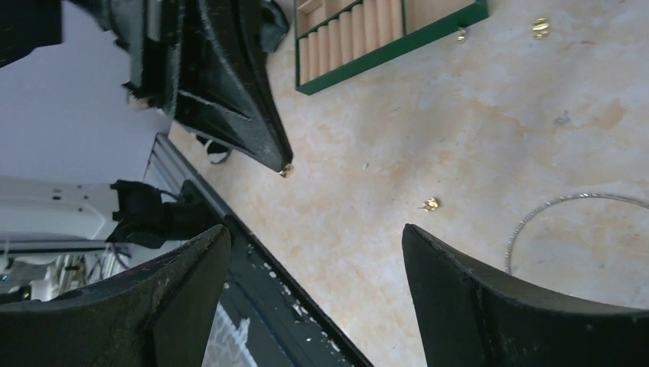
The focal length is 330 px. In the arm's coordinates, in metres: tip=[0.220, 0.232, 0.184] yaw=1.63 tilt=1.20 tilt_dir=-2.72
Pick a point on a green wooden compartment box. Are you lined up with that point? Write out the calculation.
Green wooden compartment box: pixel (354, 34)
Spot straight below the gripper: (457, 239)
Offset right in the image: about -0.082 m
Offset up in the image: about 0.215 m
Image right, in the arm's axes = (cos(yaw), sin(yaw)) = (cos(1.63), sin(1.63)) = (-0.059, 0.998)
Image up, in the arm's axes = (-sin(yaw), cos(yaw)) = (-0.998, -0.059)
Move = offset right * image right + offset up * image up = -0.082 * (-0.059, 0.998) + 0.215 * (-0.998, -0.059) = (-0.210, -0.095) m
Target = tip + move = (0.220, 0.232) + (-0.210, -0.095) = (0.010, 0.137) m
Length of the move = sqrt((-0.210)^2 + (-0.095)^2) = 0.230 m
Lined up (within 0.02 m)? 0.230 >= 0.02, so no
